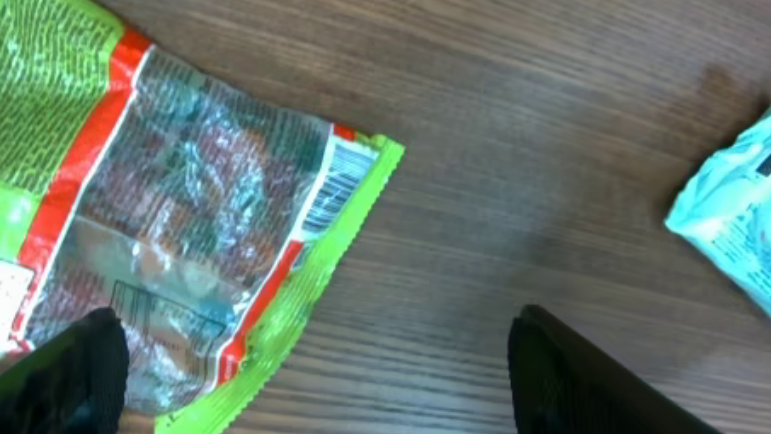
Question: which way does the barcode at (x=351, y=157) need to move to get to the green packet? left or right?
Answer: left

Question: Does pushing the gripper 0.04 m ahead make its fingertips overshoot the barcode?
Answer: no

